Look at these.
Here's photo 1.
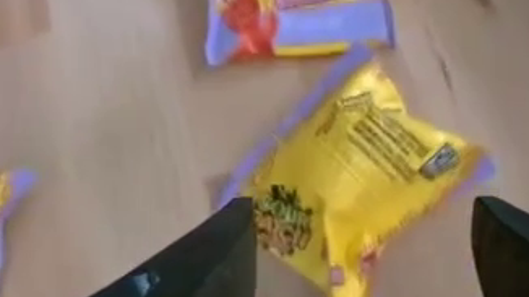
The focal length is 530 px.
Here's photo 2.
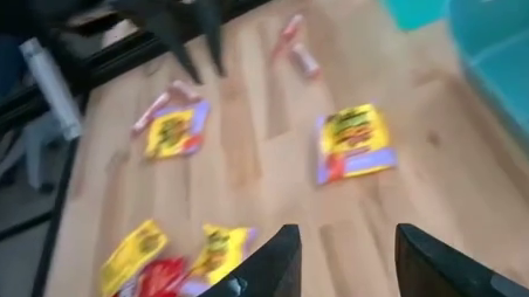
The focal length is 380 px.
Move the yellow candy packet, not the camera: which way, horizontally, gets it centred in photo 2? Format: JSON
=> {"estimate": "right"}
